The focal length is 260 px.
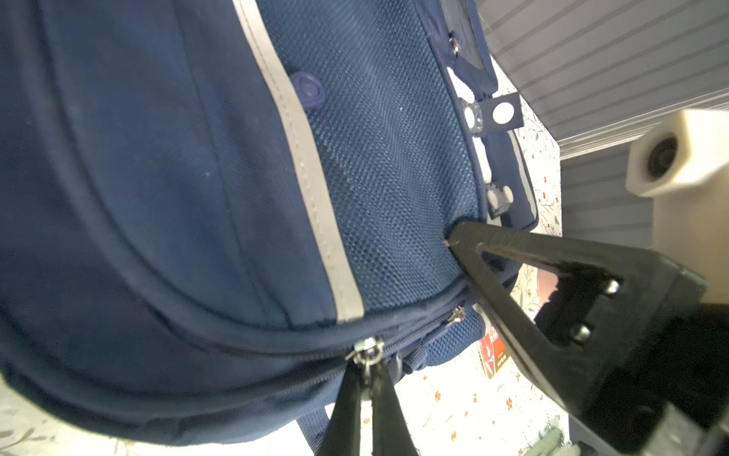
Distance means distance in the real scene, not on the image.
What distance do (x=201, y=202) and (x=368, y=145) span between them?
0.197 ft

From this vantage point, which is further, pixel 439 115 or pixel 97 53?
pixel 439 115

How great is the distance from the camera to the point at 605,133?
0.647 m

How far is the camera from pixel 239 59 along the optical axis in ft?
0.257

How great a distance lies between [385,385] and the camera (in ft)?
0.256

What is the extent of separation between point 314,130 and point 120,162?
2.00 inches

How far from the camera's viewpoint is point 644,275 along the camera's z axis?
9.6cm

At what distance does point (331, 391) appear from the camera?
0.321ft

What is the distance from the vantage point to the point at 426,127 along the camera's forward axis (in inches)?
4.83

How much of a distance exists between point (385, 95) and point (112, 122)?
0.094 metres

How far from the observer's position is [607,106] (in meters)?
0.589

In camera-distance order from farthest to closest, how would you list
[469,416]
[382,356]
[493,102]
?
[469,416] → [493,102] → [382,356]

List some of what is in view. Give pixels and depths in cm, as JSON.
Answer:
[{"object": "student bag", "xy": [158, 197], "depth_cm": 6.3}]

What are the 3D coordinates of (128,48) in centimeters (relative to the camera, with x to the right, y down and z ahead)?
(-6.0, -4.3, 6.5)

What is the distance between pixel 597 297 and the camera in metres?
0.103

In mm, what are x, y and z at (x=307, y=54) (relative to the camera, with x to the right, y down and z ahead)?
(-20, -58, 92)

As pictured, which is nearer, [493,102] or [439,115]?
[439,115]

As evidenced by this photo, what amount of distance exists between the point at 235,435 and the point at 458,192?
129 mm
